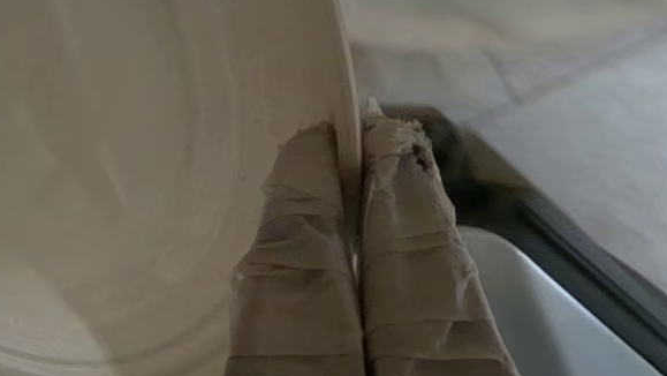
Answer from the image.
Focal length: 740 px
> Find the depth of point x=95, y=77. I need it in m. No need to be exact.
0.17
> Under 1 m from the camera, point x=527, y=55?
yes
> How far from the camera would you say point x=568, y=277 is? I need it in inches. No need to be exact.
17
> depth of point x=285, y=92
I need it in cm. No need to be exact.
15
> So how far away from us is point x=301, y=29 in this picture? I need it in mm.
136
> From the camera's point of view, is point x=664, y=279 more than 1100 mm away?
no
